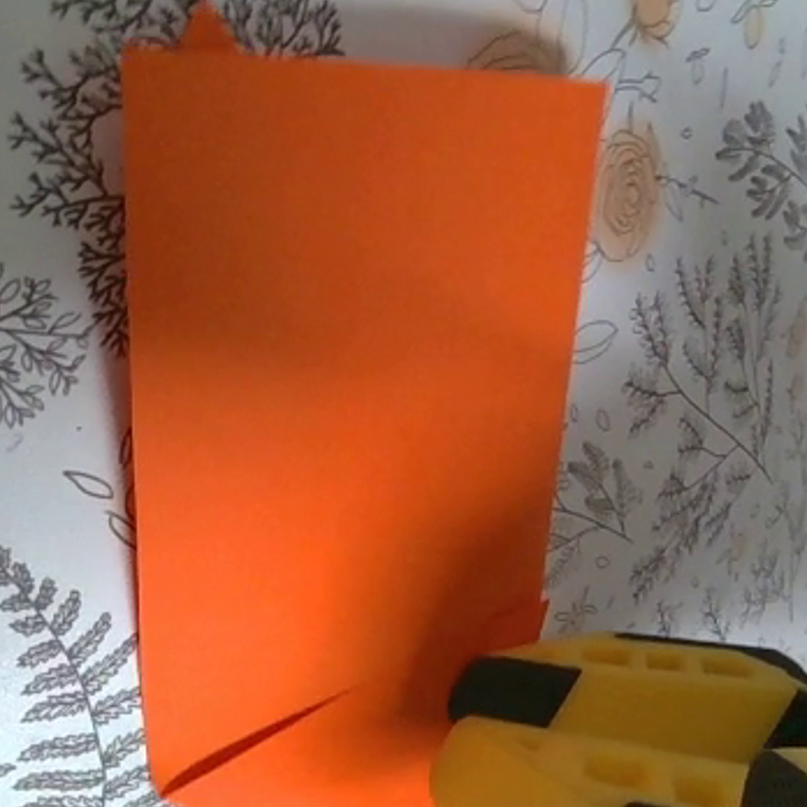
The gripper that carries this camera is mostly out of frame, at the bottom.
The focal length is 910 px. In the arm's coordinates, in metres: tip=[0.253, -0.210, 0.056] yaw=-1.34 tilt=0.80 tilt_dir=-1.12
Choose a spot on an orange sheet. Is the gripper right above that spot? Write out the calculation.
Orange sheet: at (355, 237)
Going straight down, the gripper lands at: (112, 653)
Gap right in the image ≈ 0.041 m
Gap up in the image ≈ 0.053 m
Image right, in the arm's axes = (cos(yaw), sin(yaw)) = (cos(-1.34), sin(-1.34)) = (0.229, -0.973)
Image up, in the arm's axes = (-sin(yaw), cos(yaw)) = (0.973, 0.229)
Move = gap right * image right + gap up * image up = 0.041 * (0.229, -0.973) + 0.053 * (0.973, 0.229) = (0.061, -0.028) m
New position = tip + move = (0.253, -0.210) + (0.061, -0.028) = (0.314, -0.238) m
Length of the move = sqrt(0.061^2 + (-0.028)^2) = 0.067 m
Lined up (within 0.02 m)? 0.067 >= 0.02, so no
